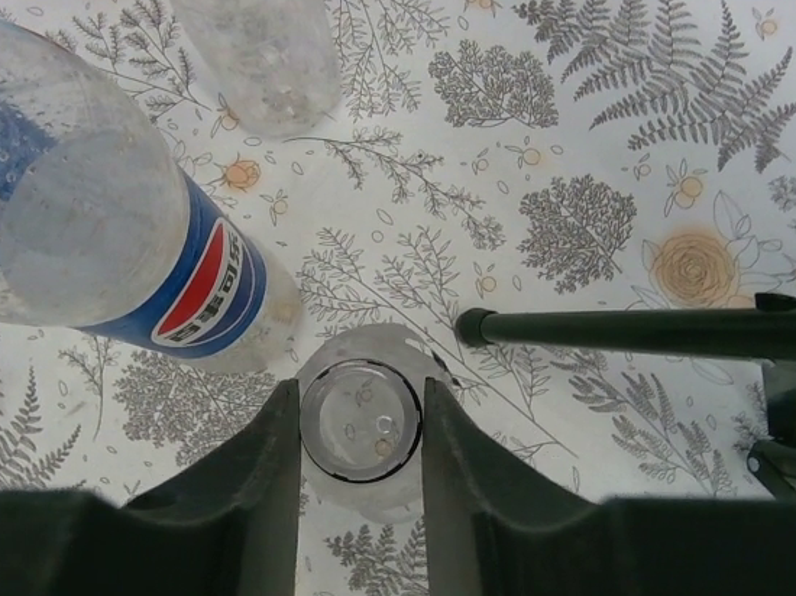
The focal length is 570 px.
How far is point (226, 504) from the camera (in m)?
0.071
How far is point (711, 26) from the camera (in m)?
0.299
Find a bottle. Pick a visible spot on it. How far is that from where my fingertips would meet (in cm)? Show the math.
Where the fingertips would meet: at (367, 393), depth ≈ 14.9 cm
Bottle: at (55, 213), depth ≈ 10.9 cm
Ahead = object depth - fingertip depth = 10.9 - 14.9 = -4.0 cm
Right of the fingertips ≈ -6.0 cm
Down from the fingertips ≈ -4.0 cm
Straight-line distance = √(ahead² + right² + down²) = √((-4.0)² + (-6.0)² + (-4.0)²) = 8.2 cm
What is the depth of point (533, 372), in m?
0.277
